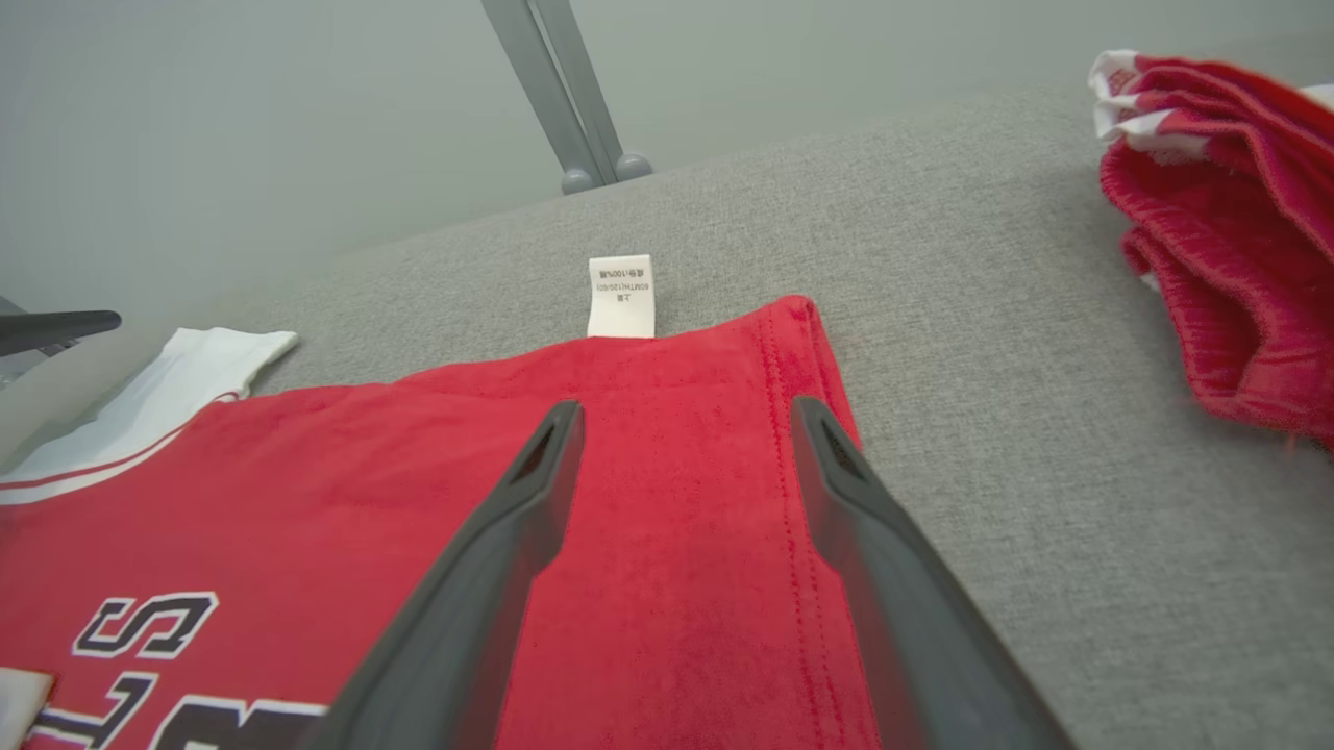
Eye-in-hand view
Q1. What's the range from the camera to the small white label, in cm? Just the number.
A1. 20

